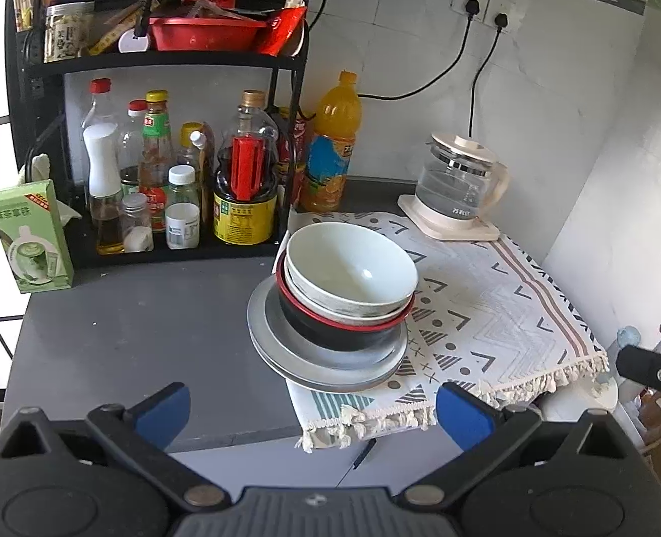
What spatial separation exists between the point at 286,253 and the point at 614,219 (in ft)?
3.919

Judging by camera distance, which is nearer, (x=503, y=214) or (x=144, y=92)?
(x=144, y=92)

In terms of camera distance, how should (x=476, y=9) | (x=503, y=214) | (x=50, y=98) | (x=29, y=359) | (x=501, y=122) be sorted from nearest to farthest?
(x=29, y=359) < (x=50, y=98) < (x=476, y=9) < (x=501, y=122) < (x=503, y=214)

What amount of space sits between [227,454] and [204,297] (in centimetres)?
22.3

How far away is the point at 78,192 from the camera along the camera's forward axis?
1.952 ft

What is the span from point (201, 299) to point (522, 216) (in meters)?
1.022

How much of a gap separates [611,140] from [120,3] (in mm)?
1402

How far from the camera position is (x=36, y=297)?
427 mm

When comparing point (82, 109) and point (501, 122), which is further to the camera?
point (501, 122)

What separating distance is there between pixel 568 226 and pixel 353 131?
1007 mm

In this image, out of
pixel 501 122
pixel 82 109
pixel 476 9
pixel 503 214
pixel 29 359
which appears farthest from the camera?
pixel 503 214

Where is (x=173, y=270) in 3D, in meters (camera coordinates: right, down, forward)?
(-0.237, 0.001, 0.536)

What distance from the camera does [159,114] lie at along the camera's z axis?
46.4cm

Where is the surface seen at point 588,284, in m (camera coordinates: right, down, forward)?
(0.930, 0.041, 1.129)

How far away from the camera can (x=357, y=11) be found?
573mm

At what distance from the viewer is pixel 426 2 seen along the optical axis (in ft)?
1.930

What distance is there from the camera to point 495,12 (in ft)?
2.056

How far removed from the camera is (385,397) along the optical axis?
0.430 metres

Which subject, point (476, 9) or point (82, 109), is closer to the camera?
point (82, 109)

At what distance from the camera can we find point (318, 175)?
68.9cm

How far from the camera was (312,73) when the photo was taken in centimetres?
63.4

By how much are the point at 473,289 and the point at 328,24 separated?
54.5cm

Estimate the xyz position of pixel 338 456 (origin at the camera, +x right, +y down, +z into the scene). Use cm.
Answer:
(1.5, 28.4, 52.2)
